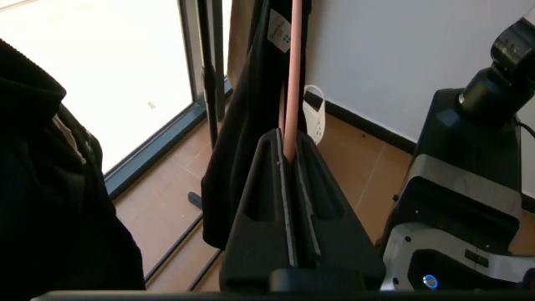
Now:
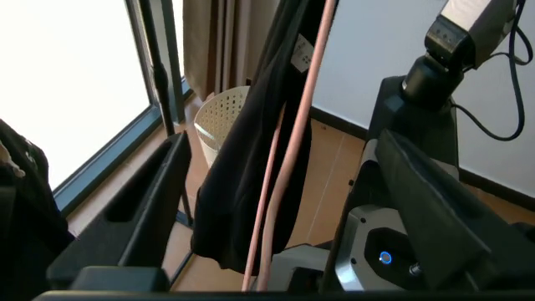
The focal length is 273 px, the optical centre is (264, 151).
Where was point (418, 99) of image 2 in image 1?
[476, 115]
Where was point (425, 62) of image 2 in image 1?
[488, 74]
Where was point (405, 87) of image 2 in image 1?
[462, 101]
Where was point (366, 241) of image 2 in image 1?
[410, 261]
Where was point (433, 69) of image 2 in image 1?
[496, 83]
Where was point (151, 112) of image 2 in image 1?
[193, 109]
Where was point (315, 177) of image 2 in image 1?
[351, 186]
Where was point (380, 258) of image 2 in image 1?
[425, 281]
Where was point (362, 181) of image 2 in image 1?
[408, 197]
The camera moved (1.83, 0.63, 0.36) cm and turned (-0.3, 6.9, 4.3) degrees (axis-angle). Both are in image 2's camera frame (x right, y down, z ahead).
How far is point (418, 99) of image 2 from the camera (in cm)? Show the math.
In image 1: (476, 115)
Lens distortion: small
Corrected for the turn = (476, 115) rotated by (0.3, -6.9, -4.3) degrees = (425, 103)
Disparity in x = 425 - 418 = 7 px, too small to triangulate
Depth ≈ 52.4 cm
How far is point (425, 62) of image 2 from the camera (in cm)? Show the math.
In image 1: (488, 74)
Lens distortion: small
Corrected for the turn = (488, 74) rotated by (0.3, -6.9, -4.3) degrees = (432, 65)
Disparity in x = 432 - 425 = 7 px, too small to triangulate
Depth ≈ 50.1 cm
